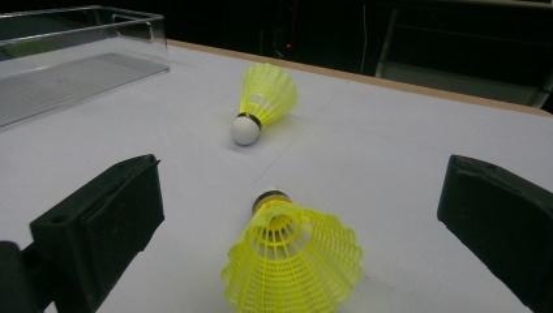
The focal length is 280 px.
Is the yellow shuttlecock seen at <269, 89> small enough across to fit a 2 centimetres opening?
Nope
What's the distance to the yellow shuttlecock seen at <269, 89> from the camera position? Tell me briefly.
Looks like 28.0 centimetres.
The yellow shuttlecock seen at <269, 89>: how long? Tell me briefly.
It's 7.4 centimetres long.
